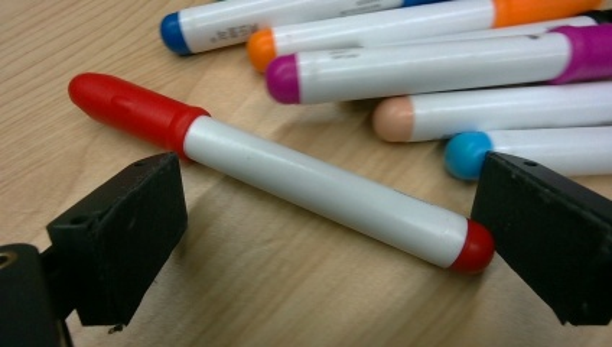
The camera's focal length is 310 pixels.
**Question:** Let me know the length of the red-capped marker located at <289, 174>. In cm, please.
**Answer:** ~12.6 cm.

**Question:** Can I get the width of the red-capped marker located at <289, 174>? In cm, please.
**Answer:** ~1.3 cm.

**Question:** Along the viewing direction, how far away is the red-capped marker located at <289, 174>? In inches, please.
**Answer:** ~3.4 in.

